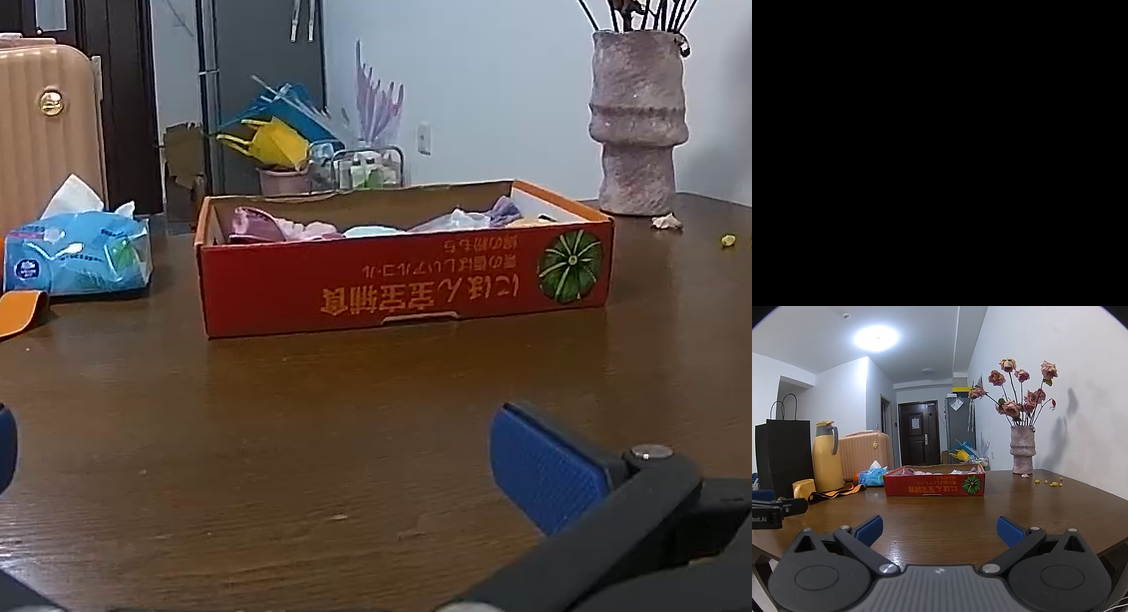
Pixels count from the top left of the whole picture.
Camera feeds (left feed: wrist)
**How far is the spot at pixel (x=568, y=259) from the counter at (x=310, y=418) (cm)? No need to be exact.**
Approximately 26cm

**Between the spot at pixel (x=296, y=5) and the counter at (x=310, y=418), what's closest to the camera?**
The counter at (x=310, y=418)

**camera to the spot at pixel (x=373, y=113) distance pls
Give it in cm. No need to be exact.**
Approximately 269cm

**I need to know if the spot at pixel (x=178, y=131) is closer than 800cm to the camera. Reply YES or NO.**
YES

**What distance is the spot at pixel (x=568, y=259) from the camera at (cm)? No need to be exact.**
Approximately 58cm

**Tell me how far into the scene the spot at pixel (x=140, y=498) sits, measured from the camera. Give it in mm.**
Approximately 335mm

